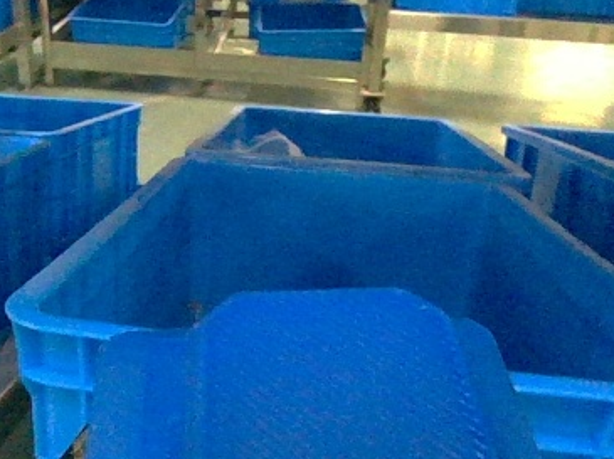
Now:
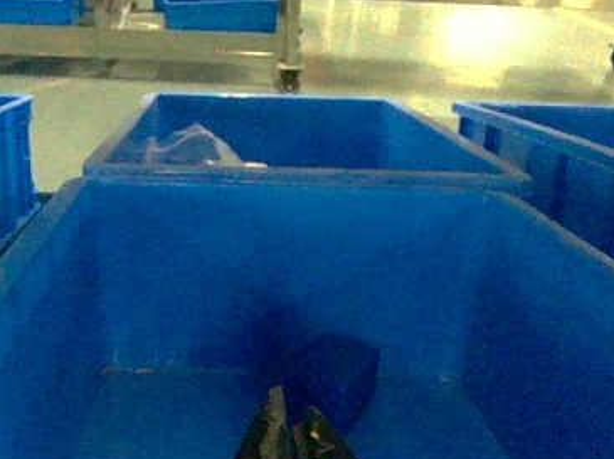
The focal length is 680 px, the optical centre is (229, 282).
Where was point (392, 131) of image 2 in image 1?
[440, 144]
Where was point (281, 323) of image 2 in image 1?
[326, 278]
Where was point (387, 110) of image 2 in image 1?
[440, 127]
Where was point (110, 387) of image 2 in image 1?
[192, 315]
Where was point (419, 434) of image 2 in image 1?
hidden
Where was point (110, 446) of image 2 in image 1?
hidden
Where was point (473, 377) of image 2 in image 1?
hidden
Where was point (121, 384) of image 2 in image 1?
[201, 314]
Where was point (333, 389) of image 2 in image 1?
hidden
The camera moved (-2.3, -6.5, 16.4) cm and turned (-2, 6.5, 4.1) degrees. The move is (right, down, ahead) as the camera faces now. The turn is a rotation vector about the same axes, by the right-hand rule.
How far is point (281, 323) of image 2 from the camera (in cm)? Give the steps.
Same point in image 1: (326, 278)
Lens distortion: small
Corrected for the turn = (326, 278) rotated by (2, -6.5, -4.1) degrees = (247, 250)
Disparity in y = 250 - 323 = -73 px
Pixels from centre = 250 - 282 = -32 px
Depth = (focal length * move down - pixels from centre * move ahead) / disparity = (680 * (-6.5) - (-32) * 16.4) / (-73) = (-4420 - (-524.8)) / (-73) = -3895.2 / (-73) = 53.4 cm
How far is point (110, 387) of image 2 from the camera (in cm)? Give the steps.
Same point in image 1: (192, 315)
Lens distortion: small
Corrected for the turn = (192, 315) rotated by (2, -6.5, -4.1) degrees = (116, 297)
Disparity in y = 297 - 387 = -90 px
Pixels from centre = 297 - 282 = 15 px
Depth = (focal length * move down - pixels from centre * move ahead) / disparity = (680 * (-6.5) - 15 * 16.4) / (-90) = (-4420 - 246) / (-90) = -4666 / (-90) = 51.8 cm
